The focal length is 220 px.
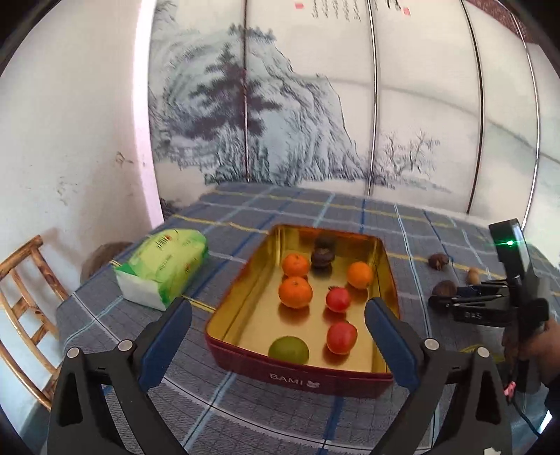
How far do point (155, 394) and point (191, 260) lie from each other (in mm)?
184

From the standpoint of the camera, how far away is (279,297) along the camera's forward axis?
0.25 m

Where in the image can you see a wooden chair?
[20,301]

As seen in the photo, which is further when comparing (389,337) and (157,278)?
(157,278)

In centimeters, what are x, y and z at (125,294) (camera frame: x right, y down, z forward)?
(-21.7, 8.0, 24.2)

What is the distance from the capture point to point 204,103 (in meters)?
0.72

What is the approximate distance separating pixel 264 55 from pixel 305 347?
88.9cm

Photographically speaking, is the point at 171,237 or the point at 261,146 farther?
the point at 261,146

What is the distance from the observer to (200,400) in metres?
0.14

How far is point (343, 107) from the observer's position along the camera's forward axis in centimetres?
66.3

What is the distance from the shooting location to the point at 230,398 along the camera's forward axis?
0.15 meters

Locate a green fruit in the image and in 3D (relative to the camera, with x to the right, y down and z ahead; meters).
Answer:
(288, 350), at (0.009, 0.097, 0.169)

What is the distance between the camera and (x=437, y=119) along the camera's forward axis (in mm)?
569

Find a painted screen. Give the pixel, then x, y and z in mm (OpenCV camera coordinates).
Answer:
(315,122), at (135, -426, 709)

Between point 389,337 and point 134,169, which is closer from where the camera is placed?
point 389,337

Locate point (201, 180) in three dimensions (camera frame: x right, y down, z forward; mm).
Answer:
(-339, -254, 888)

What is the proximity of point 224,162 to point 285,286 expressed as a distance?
0.73 m

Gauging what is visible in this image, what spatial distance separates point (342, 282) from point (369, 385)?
0.582 feet

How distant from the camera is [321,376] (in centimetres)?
13.9

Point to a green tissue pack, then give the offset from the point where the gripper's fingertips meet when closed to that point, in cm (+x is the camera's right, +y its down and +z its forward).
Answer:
(163, 266), offset (-14.4, 0.1, 11.1)

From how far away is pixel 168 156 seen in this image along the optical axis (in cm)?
85.3
